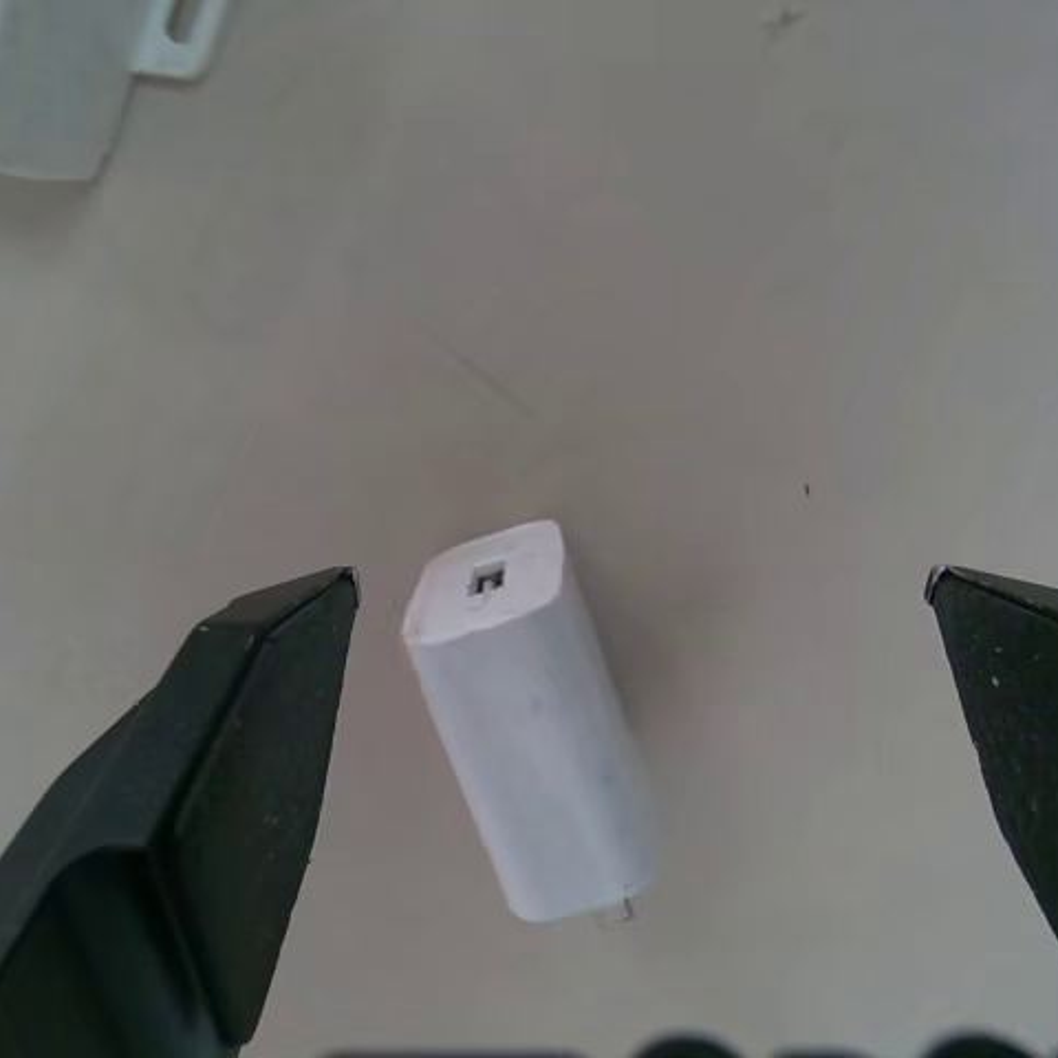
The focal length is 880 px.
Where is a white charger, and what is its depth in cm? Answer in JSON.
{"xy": [501, 638], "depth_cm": 11.5}
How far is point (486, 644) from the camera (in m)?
0.12
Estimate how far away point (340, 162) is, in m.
0.12
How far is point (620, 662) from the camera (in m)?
0.15
